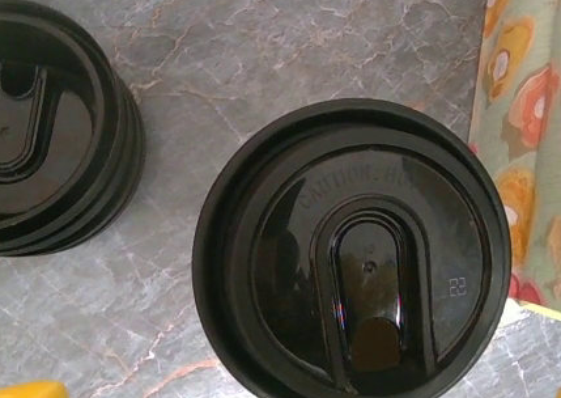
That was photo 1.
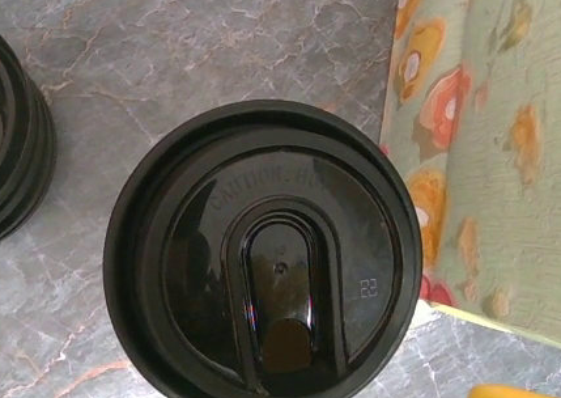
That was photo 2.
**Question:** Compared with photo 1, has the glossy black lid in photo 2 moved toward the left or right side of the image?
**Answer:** left

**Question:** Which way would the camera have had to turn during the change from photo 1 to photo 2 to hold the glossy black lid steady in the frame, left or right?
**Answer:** left

